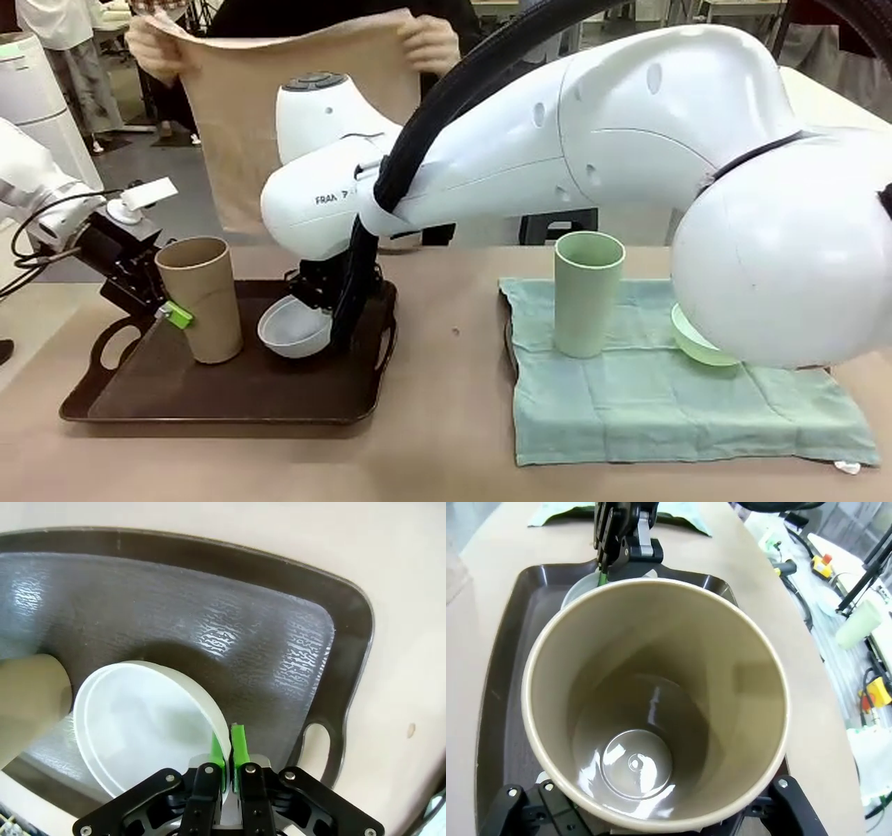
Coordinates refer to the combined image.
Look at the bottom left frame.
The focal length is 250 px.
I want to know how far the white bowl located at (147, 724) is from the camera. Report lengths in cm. It's 17.0 centimetres away.
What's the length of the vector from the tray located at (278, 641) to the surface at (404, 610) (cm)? 10.9 centimetres or so.
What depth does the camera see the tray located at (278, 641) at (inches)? 6.9 inches, roughly.
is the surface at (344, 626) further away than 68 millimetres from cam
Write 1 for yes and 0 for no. 1
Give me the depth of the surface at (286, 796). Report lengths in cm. Looks like 9.6 centimetres.
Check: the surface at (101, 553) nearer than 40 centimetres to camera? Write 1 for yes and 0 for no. 1
